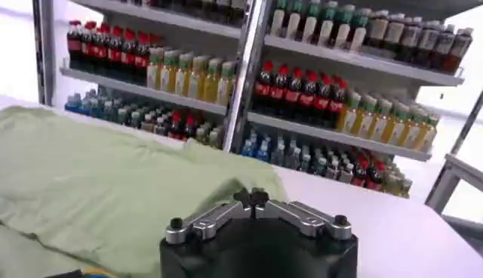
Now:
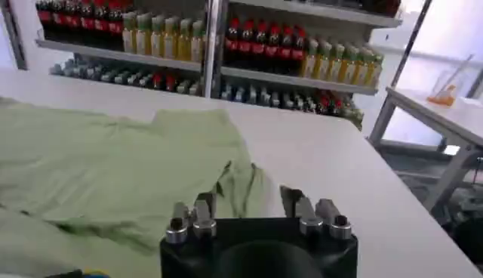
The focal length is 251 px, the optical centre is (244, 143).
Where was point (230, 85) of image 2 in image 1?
[256, 133]
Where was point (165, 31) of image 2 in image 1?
[192, 69]
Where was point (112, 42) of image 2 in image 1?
[136, 77]
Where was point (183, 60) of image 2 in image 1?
[207, 101]
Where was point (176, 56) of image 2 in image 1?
[200, 96]
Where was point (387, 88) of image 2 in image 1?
[447, 155]
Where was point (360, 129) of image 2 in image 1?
[407, 198]
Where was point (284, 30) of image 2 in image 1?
[322, 79]
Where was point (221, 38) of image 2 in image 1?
[251, 82]
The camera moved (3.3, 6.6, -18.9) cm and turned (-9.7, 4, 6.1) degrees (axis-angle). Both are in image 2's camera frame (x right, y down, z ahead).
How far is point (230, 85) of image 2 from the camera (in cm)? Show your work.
In image 1: (256, 133)
Lens distortion: small
Without the rotation = (256, 133) rotated by (9.7, -4, -6.1) degrees = (235, 90)
Parallax in x = 235 − 230 = 5 px, too small to triangulate
Depth ≈ 157.3 cm
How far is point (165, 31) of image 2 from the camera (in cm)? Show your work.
In image 1: (192, 69)
Lens distortion: small
Without the rotation = (192, 69) rotated by (9.7, -4, -6.1) degrees = (159, 26)
Parallax in x = 159 − 165 = -6 px, too small to triangulate
Depth ≈ 130.6 cm
